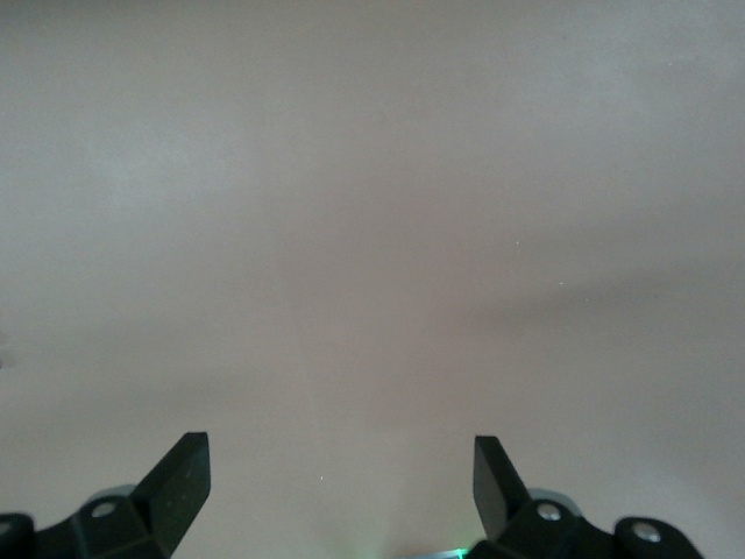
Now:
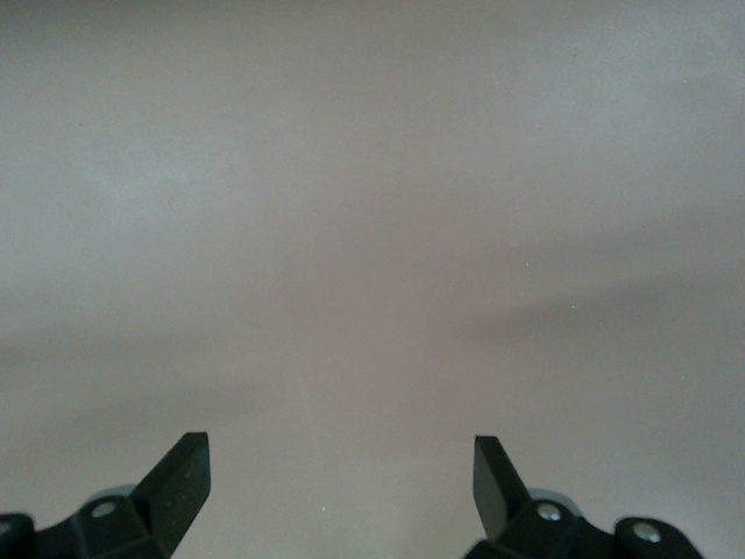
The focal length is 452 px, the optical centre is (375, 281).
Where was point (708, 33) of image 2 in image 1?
[693, 16]
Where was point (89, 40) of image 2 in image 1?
[89, 22]
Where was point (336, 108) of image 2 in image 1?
[333, 90]
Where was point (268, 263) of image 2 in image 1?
[267, 242]
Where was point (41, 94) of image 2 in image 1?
[43, 76]
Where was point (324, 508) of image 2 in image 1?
[322, 477]
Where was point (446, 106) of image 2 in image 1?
[439, 88]
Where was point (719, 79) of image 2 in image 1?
[704, 62]
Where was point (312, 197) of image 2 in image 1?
[309, 177]
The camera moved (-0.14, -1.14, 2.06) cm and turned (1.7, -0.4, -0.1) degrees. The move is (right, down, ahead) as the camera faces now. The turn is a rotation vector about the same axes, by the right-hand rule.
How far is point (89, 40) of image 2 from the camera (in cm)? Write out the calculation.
Match in image 1: (89, 22)
Lens distortion: small
Corrected for the turn = (89, 22) rotated by (-1.7, 0.4, 0.1) degrees = (98, 40)
Disparity in x = 98 - 89 = 9 px, too small to triangulate
Depth: about 50.5 cm
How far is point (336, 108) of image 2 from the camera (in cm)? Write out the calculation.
Match in image 1: (333, 90)
Lens distortion: small
Corrected for the turn = (333, 90) rotated by (-1.7, 0.4, 0.1) degrees = (337, 106)
Disparity in y = 106 - 108 = -2 px, too small to triangulate
Depth: about 51.7 cm
